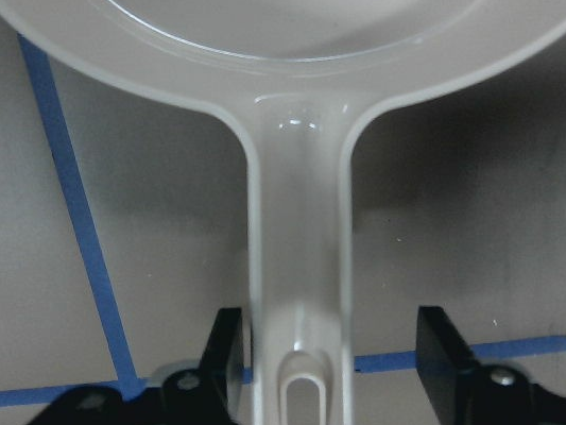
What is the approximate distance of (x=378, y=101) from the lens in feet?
0.485

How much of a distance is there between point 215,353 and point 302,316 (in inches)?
1.87

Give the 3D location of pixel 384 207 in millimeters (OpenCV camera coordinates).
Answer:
(45, -2, 217)

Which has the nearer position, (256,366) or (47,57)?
(256,366)

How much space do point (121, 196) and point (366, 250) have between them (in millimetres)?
112

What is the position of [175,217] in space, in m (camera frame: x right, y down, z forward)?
(-0.048, 0.002, 0.223)

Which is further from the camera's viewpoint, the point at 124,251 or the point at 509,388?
the point at 124,251

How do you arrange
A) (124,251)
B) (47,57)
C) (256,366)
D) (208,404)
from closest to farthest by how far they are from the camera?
(208,404) → (256,366) → (47,57) → (124,251)

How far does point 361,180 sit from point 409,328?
7.8 cm

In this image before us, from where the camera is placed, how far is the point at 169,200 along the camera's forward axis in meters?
0.221

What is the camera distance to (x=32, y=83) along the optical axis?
8.15 inches

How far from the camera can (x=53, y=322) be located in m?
0.243

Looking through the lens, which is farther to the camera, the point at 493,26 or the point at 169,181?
the point at 169,181

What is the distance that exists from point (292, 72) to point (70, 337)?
0.166 metres

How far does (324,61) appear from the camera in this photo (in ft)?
0.643

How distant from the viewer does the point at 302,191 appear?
16.3 cm

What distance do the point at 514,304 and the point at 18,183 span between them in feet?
0.761

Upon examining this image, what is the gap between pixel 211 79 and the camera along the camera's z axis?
0.562 ft

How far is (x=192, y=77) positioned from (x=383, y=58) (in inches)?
2.95

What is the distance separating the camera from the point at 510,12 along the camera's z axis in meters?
0.174

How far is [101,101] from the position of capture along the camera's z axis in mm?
208

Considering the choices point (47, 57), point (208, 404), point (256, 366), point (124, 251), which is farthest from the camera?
point (124, 251)

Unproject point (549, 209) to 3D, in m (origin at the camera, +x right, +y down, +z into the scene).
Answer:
(0.117, -0.001, 0.214)
